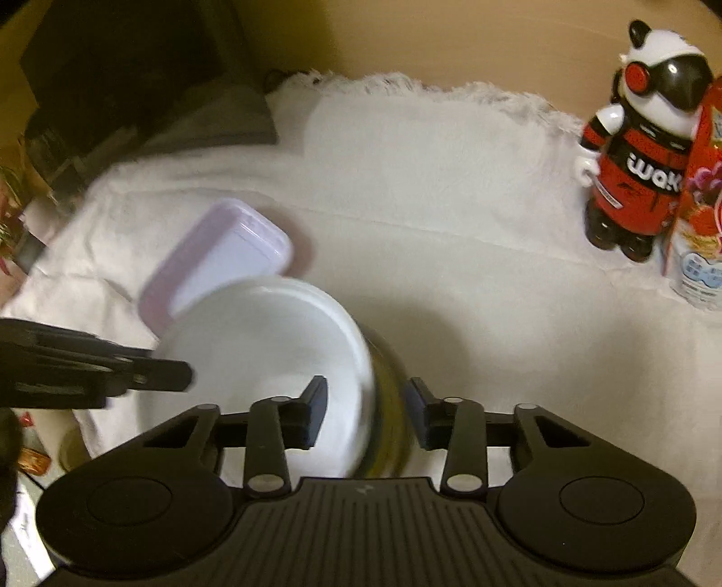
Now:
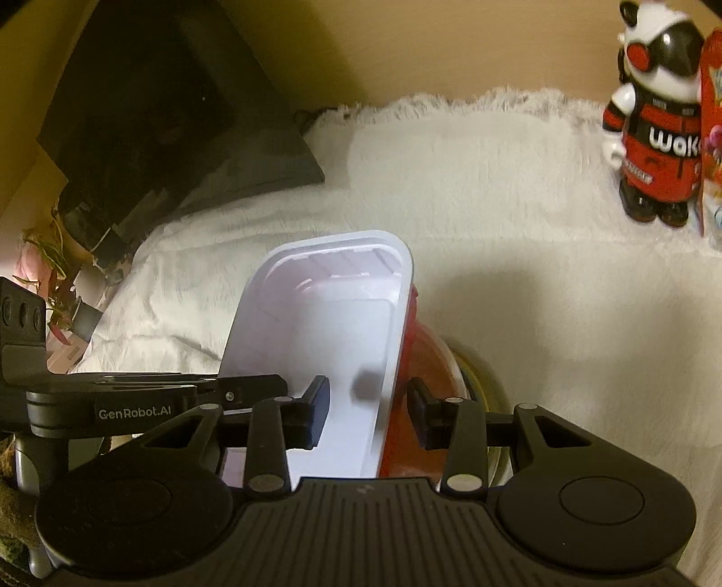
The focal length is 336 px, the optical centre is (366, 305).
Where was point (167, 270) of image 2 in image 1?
[112, 211]
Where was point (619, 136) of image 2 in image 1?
[596, 154]
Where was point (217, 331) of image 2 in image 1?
[145, 280]
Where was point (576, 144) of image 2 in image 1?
[548, 155]
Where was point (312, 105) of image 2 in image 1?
[284, 66]
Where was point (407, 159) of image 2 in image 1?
[367, 136]
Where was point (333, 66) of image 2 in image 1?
[316, 30]
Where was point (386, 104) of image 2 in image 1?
[358, 77]
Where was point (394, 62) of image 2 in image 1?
[378, 36]
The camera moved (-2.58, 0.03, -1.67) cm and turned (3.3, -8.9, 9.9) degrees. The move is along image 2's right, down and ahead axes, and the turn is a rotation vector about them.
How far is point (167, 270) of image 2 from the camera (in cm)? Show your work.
In image 1: (112, 211)
Lens distortion: too large to triangulate
Estimated depth ≈ 55.4 cm
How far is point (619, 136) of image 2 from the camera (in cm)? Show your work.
In image 1: (596, 154)
Lens distortion: too large to triangulate
Estimated depth ≈ 22.8 cm
